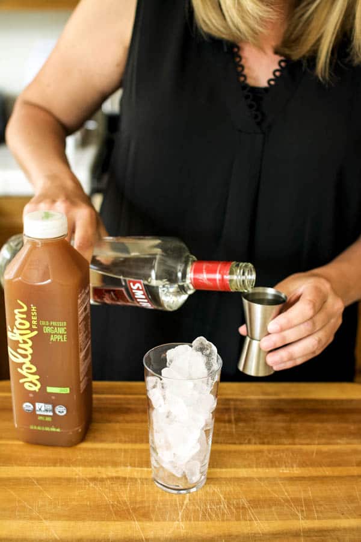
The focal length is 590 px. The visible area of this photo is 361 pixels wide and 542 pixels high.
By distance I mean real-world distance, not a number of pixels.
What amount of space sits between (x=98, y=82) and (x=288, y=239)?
1.69 feet

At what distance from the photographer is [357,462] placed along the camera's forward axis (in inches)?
32.9

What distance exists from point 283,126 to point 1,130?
1.90 m

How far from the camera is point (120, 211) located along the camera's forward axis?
1.28 m

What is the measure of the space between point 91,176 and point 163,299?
1.48 m

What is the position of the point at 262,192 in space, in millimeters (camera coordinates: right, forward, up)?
(162, 1172, 155)

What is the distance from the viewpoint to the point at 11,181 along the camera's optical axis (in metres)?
2.23

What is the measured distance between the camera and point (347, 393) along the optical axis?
1006mm

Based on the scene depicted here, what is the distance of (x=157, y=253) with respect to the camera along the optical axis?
989mm

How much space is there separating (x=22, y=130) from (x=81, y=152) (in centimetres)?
128

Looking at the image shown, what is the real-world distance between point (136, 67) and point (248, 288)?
1.89ft

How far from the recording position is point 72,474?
79 cm

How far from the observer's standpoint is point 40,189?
103cm

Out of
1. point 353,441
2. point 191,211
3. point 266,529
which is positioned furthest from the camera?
point 191,211

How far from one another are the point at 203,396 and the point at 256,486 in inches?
5.9

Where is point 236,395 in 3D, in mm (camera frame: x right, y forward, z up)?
(93, 990, -208)

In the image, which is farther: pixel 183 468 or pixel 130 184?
pixel 130 184

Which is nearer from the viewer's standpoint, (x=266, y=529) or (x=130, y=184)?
(x=266, y=529)

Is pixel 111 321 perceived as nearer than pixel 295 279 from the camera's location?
No

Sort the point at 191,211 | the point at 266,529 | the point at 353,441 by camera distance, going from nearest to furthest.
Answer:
the point at 266,529 < the point at 353,441 < the point at 191,211

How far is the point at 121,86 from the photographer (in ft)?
4.16

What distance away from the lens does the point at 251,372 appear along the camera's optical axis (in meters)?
0.89

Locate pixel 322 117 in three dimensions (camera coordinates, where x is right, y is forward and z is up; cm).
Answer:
(27, 113, 29)
